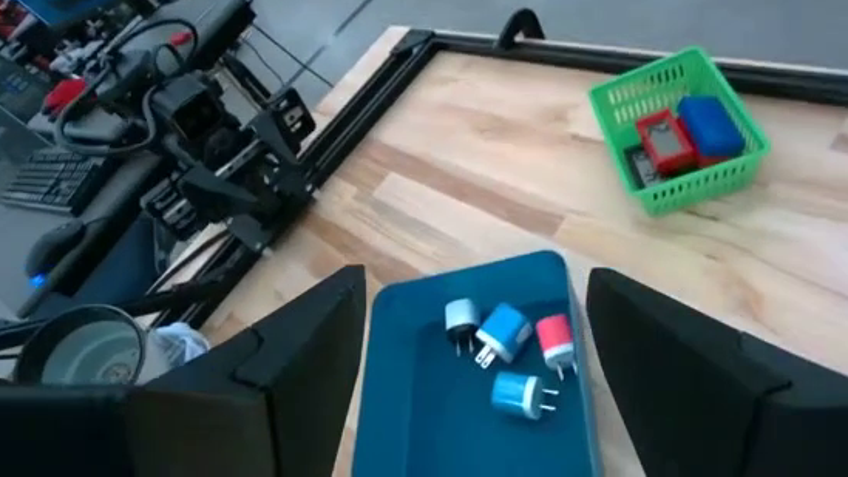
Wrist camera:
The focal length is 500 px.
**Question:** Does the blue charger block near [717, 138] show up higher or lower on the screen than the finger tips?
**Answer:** Higher

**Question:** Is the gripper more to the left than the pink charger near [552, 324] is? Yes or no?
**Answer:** Yes

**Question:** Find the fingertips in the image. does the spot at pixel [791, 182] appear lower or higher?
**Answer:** Higher

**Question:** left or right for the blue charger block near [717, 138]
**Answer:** Right

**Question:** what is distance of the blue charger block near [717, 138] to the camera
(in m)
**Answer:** ~0.43 m

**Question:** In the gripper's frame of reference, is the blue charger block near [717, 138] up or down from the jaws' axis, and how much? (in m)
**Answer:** Down 0.04 m

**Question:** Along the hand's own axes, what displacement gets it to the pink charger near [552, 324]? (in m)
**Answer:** Right 0.09 m, down 0.19 m, forward 0.26 m

